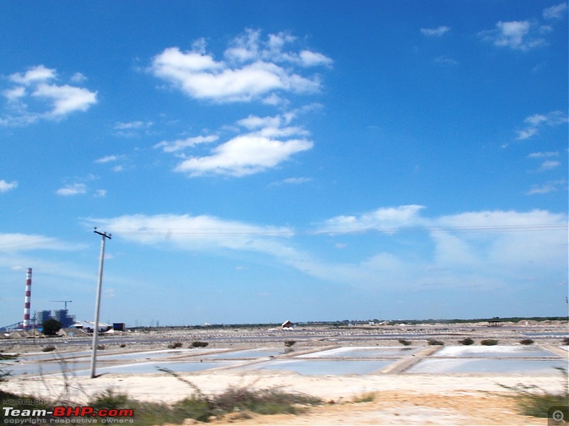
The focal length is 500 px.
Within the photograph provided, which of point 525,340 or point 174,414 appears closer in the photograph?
point 174,414

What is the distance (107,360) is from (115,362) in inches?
85.4

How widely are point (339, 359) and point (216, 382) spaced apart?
40.4 ft

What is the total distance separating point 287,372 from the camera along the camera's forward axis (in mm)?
21234

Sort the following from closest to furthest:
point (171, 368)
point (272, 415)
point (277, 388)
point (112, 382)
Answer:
point (272, 415) → point (277, 388) → point (112, 382) → point (171, 368)

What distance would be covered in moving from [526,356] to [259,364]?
14519mm

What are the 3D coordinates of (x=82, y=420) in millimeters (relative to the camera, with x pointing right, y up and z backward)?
(-3875, -3984, -9508)

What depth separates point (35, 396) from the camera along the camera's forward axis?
12.7 m

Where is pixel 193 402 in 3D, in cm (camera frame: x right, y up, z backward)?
(-201, -418, -1094)

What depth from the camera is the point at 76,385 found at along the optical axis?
18.2 meters

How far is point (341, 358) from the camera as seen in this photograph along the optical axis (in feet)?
99.7

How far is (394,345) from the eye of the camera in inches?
1686

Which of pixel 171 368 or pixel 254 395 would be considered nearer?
pixel 254 395

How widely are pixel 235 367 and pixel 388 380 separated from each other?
10090 millimetres

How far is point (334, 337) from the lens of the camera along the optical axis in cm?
6169

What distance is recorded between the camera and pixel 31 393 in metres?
12.7

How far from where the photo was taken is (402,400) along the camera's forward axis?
12.3m

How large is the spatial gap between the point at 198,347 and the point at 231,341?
32.2 feet

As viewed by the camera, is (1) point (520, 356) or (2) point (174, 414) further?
(1) point (520, 356)

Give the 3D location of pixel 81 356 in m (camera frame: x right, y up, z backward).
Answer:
(-15.29, -10.84, -37.38)

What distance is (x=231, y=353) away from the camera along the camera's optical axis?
38500mm

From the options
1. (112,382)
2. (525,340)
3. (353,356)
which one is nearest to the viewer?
(112,382)

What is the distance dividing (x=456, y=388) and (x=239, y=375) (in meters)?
9.79
